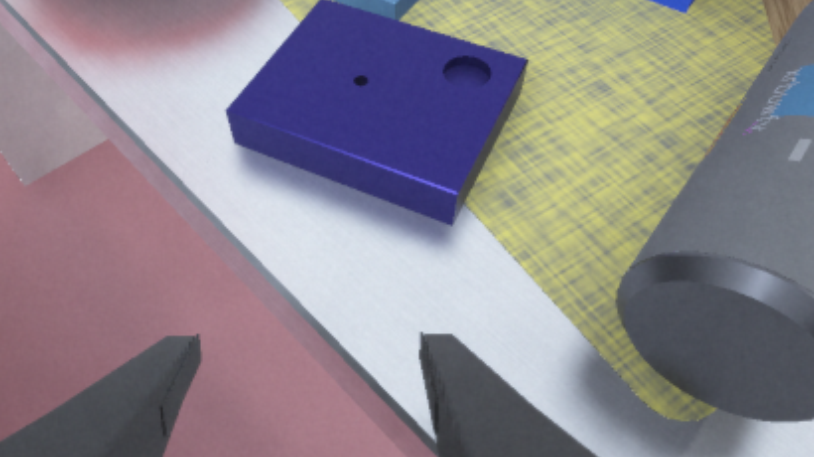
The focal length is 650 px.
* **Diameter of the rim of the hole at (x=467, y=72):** 1.6 centimeters
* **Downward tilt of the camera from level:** 55 deg
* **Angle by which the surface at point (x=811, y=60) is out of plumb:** 49 deg
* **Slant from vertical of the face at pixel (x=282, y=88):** 90 deg
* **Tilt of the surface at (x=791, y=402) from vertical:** 0 deg
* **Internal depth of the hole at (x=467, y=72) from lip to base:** 0.4 centimeters
